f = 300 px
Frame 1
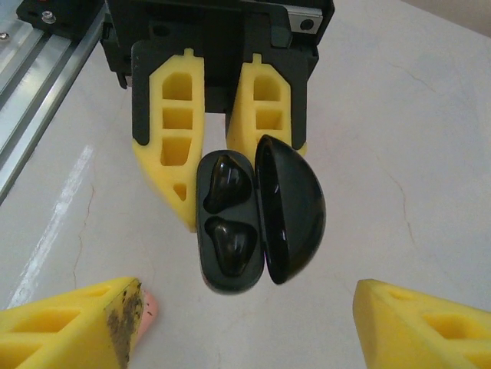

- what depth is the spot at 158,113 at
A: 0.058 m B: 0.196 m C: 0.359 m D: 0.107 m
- D: 0.107 m
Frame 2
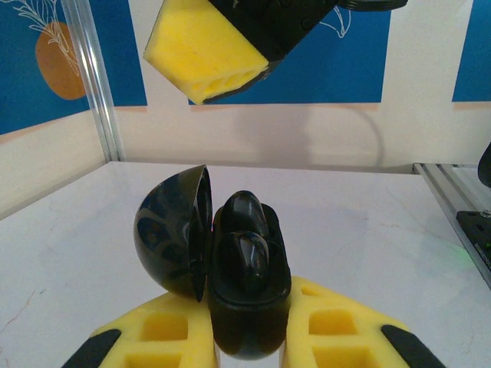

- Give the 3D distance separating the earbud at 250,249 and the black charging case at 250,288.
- 0.008 m
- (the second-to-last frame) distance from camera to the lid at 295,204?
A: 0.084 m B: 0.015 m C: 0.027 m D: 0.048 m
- A: 0.084 m
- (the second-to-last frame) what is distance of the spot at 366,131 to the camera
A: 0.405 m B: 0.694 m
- A: 0.405 m
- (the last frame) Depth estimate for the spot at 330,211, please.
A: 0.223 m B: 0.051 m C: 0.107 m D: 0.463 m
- D: 0.463 m
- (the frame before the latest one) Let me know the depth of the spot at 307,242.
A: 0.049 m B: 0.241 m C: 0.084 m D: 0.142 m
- C: 0.084 m
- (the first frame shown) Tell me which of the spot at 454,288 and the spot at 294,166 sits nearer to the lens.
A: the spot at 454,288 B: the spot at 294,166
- B: the spot at 294,166
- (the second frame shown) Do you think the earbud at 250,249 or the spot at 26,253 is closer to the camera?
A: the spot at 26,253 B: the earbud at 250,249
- B: the earbud at 250,249
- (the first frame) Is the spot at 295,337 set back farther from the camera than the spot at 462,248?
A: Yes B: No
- B: No
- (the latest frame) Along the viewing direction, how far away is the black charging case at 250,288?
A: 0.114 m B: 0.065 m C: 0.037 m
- B: 0.065 m
